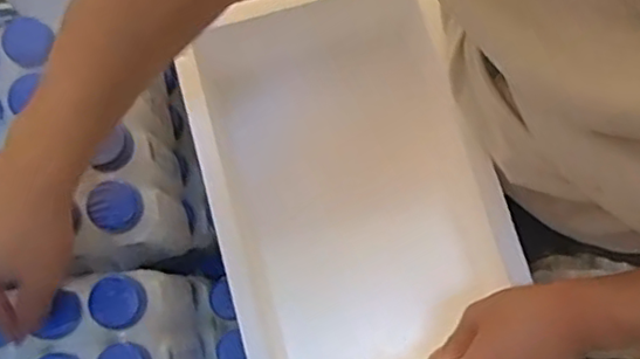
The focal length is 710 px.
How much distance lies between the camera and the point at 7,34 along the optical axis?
57.9 centimetres

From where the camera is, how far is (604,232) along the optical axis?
1.747ft

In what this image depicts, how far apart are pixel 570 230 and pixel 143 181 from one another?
1.184 feet

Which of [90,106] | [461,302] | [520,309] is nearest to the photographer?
[90,106]

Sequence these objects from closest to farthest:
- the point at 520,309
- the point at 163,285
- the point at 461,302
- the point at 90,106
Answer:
the point at 90,106 → the point at 520,309 → the point at 163,285 → the point at 461,302

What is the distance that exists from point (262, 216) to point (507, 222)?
25.4cm

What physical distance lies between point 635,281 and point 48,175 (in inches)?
14.61

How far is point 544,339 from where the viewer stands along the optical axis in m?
0.48

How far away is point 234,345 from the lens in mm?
656

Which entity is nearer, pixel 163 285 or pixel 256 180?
pixel 163 285

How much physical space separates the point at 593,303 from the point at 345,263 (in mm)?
282

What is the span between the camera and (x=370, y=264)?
69.1cm

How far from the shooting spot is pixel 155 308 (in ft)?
1.79

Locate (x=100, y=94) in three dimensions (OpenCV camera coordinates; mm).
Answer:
(-124, -48, 405)

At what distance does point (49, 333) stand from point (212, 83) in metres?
0.26

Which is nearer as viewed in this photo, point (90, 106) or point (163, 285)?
point (90, 106)

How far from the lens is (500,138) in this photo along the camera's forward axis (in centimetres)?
49.9

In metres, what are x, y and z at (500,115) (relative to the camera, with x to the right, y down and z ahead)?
(0.123, -0.044, 0.477)

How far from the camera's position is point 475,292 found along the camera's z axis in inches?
25.10

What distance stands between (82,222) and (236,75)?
203 millimetres

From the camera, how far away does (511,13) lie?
344mm

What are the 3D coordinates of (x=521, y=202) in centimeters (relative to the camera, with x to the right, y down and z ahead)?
(16.8, 2.0, 58.1)

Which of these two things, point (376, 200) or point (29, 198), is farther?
point (376, 200)
